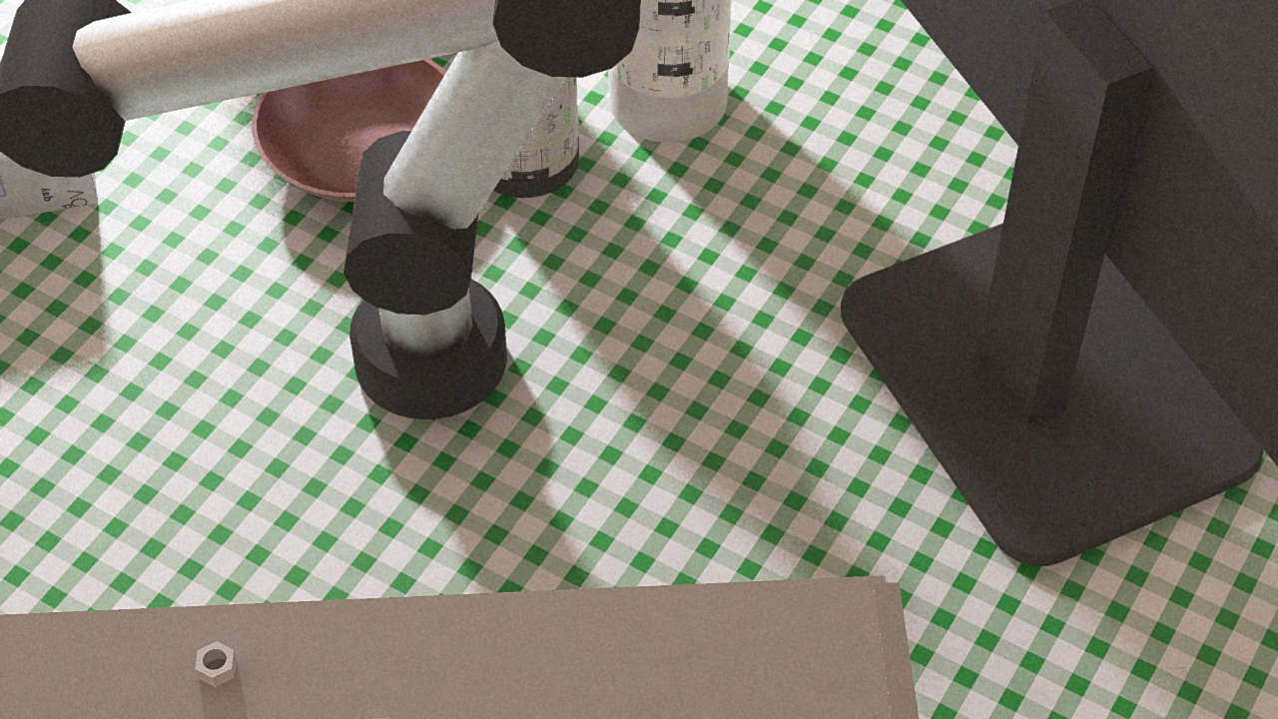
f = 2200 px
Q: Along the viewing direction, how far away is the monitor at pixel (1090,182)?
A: Close to 1.08 m.
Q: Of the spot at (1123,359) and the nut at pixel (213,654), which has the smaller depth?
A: I'd say the nut at pixel (213,654).
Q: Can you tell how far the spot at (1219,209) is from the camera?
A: Estimated at 1.03 m.
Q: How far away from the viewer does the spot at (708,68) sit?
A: Approximately 1.35 m.
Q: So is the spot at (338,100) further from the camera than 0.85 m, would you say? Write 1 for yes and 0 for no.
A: 1
